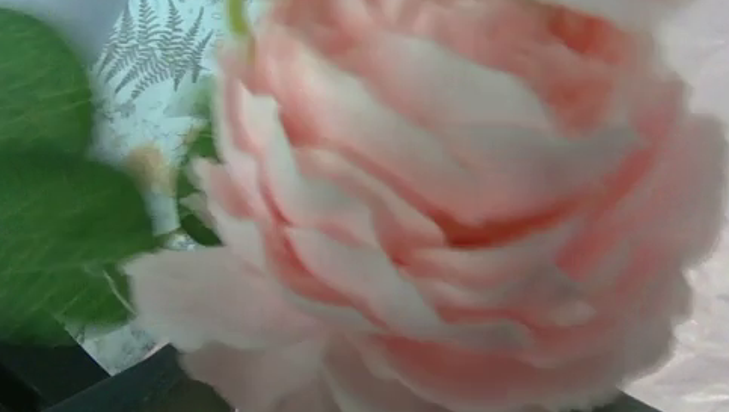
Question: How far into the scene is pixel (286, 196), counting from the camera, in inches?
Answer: Roughly 3.3in from the viewpoint.

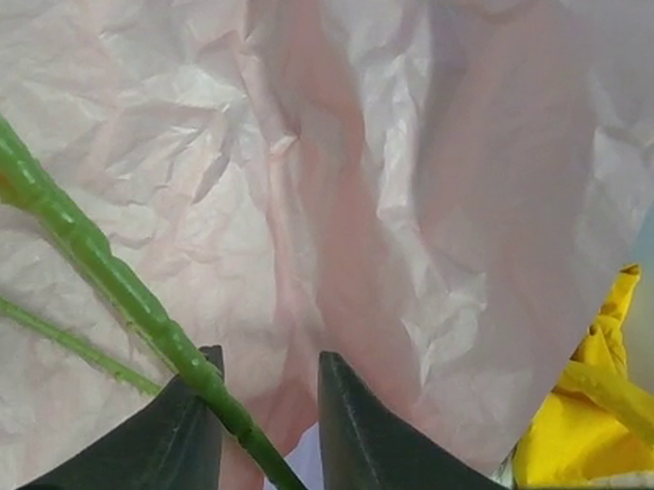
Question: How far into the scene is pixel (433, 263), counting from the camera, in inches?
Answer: Roughly 13.6in from the viewpoint.

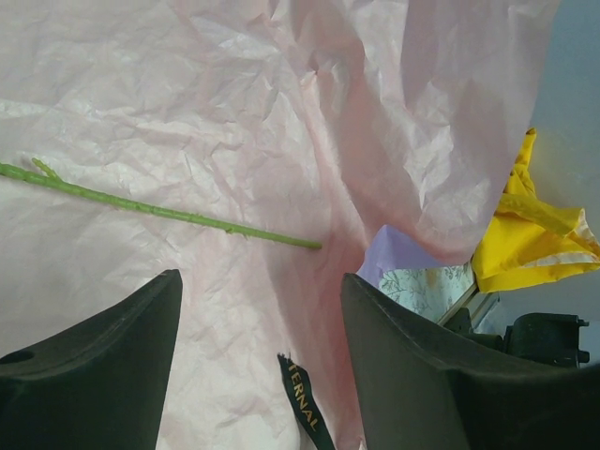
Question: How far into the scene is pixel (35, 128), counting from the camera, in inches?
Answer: Roughly 7.1in from the viewpoint.

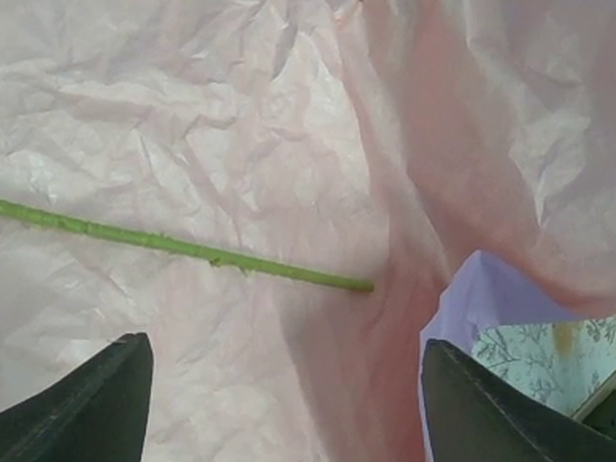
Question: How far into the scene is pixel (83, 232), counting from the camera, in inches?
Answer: Roughly 9.1in from the viewpoint.

